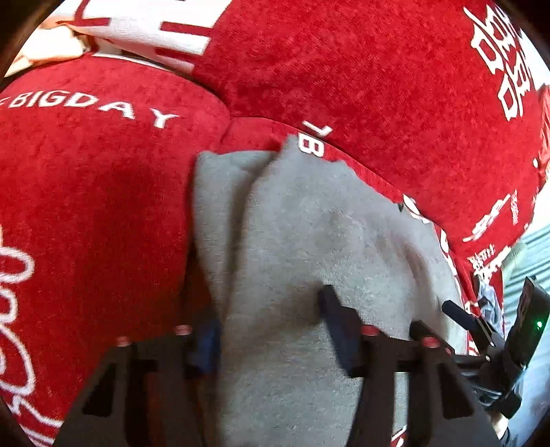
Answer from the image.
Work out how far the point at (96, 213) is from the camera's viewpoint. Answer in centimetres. 9.1 cm
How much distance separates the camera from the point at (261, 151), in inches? 7.1 in
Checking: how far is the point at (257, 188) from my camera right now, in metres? 0.148 m
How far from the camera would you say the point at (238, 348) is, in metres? 0.096 m
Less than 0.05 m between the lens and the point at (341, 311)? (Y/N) N
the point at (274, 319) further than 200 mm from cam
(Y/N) N
